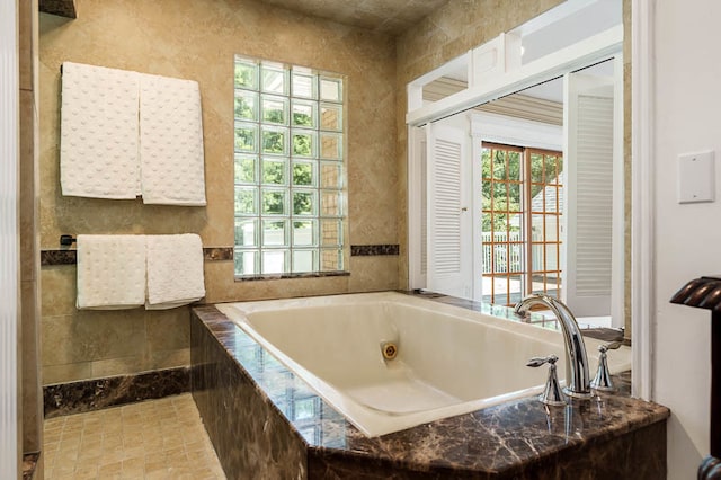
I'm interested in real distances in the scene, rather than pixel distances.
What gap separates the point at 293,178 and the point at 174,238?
872mm

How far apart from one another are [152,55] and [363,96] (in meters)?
1.36

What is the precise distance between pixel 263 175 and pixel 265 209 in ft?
0.72

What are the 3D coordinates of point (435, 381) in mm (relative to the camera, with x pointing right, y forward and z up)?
(400, 2320, -755)

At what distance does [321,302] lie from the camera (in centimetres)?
265

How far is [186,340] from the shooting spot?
2.54 metres

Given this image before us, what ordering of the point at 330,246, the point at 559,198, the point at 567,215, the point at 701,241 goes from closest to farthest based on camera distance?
the point at 701,241 → the point at 567,215 → the point at 330,246 → the point at 559,198

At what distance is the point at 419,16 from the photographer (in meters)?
2.90

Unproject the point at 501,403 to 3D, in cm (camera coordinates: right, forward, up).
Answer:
(36, 112, -42)

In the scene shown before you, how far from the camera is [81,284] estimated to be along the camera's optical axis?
2.19 meters

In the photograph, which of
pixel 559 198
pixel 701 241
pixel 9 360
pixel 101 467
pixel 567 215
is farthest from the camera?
pixel 559 198

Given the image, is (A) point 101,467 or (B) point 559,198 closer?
(A) point 101,467

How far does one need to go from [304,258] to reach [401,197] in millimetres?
841

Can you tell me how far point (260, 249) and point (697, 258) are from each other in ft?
7.56

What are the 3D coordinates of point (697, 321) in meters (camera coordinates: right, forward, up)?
(0.78, 1.00, -0.19)

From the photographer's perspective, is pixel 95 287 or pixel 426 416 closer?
pixel 426 416

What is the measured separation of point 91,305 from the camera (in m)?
2.20

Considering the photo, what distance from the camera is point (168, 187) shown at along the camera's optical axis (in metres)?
2.38

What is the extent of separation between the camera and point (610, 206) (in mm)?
2205

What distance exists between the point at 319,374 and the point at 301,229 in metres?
1.00

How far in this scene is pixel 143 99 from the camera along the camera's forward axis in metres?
2.34

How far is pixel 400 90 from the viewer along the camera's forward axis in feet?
10.5

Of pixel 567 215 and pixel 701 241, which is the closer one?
pixel 701 241
